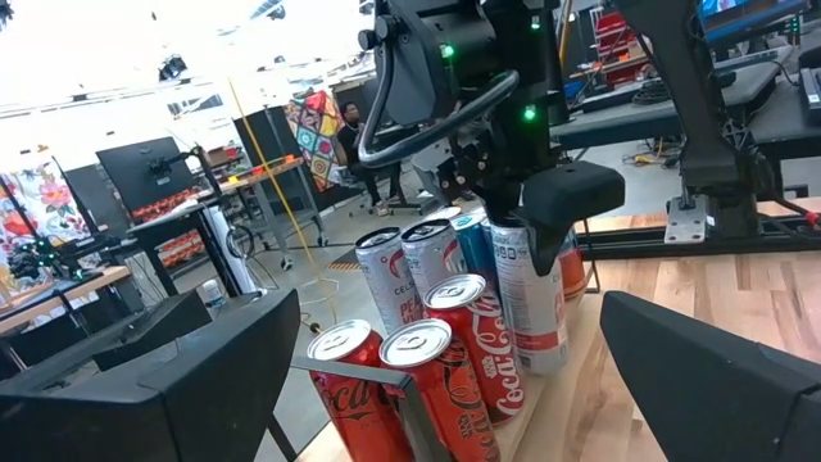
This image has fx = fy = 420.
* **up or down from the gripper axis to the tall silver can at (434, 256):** Down.
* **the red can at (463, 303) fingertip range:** 8.7 inches.
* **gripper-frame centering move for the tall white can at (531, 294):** 3.8 inches to the right, then 4.9 inches down.
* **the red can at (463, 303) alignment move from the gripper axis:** 1.1 inches to the right, then 4.2 inches down.
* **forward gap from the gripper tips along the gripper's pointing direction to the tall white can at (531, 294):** 9.5 inches.
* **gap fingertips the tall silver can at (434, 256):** 11.7 inches.
